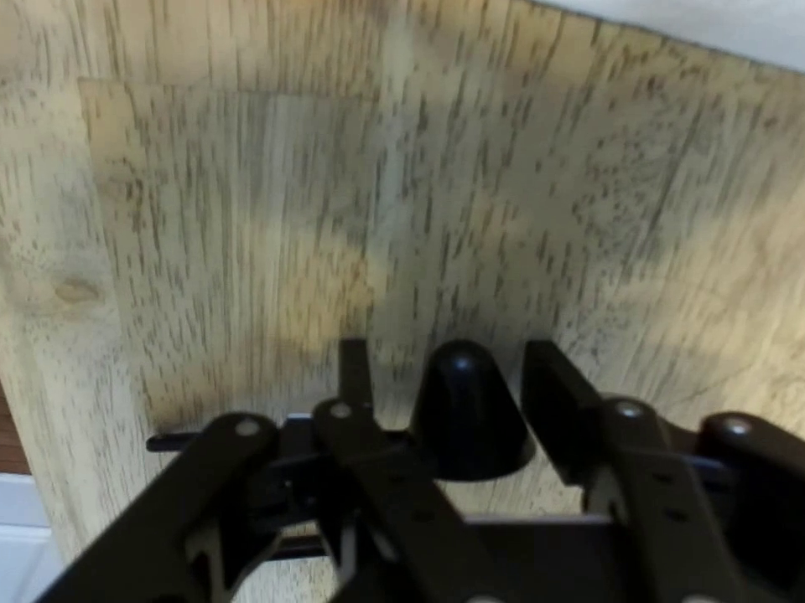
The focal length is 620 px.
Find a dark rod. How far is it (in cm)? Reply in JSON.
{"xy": [298, 548], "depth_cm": 22.3}
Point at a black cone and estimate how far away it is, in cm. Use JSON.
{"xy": [476, 426], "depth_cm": 15.5}
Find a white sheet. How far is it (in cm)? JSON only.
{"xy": [743, 30], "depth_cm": 11.9}
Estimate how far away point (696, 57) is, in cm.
12.3
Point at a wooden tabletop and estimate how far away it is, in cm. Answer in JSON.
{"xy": [249, 218], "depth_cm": 14.6}
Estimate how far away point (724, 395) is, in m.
0.174
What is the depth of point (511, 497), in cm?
20.3
